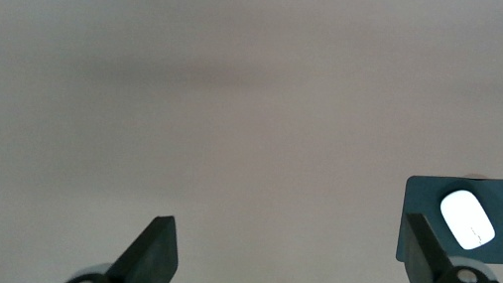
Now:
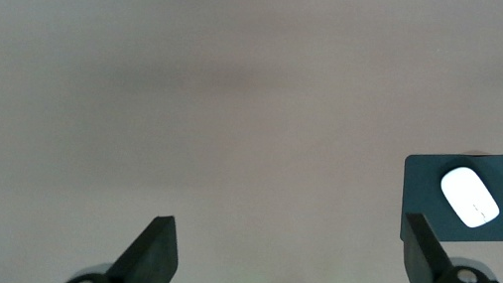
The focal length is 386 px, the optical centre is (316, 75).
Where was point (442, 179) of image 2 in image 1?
[442, 201]
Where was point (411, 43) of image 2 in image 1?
[422, 66]
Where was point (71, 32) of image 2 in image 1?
[76, 35]
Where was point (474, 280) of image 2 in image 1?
on the gripper
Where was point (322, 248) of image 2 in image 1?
[318, 266]
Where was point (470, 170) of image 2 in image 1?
[470, 193]
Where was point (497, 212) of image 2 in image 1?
[493, 235]
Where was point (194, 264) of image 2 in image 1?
[184, 279]
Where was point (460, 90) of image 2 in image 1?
[466, 115]
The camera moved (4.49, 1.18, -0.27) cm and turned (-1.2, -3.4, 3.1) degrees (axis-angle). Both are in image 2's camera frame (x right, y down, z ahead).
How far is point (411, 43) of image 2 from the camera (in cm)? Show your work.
Same point in image 1: (422, 66)
Lens distortion: small
Without the rotation = (422, 66) rotated by (1.2, 3.4, -3.1) degrees = (446, 51)
Parallax in x = 446 − 411 = 35 px
Pixels from centre = 446 − 316 = 130 px
Depth = (focal length × move right − pixels from centre × move ahead) ÷ parallax = (386 × 4.49 − 130 × (-0.27)) ÷ 35 = (1733.14 − (-35.1)) ÷ 35 = 1768.24 ÷ 35 = 50.5 cm
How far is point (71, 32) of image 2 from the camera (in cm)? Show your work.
Same point in image 1: (76, 35)
Lens distortion: small
Without the rotation = (76, 35) rotated by (1.2, 3.4, -3.1) degrees = (104, 40)
Parallax in x = 104 − 71 = 33 px
Pixels from centre = 104 − 316 = -212 px
Depth = (focal length × move right − pixels from centre × move ahead) ÷ parallax = (386 × 4.49 − (-212) × (-0.27)) ÷ 33 = (1733.14 − 57.24) ÷ 33 = 1675.9 ÷ 33 = 50.8 cm
